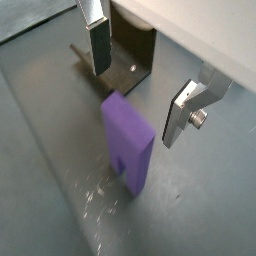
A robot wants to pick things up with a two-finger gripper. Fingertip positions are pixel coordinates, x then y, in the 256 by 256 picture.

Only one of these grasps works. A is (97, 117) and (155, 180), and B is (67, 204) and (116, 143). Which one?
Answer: A

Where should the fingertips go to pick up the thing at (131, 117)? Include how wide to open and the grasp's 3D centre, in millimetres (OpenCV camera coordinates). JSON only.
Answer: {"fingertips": [[98, 113], [162, 173]], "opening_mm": 86, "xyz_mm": [3, 10, 165]}

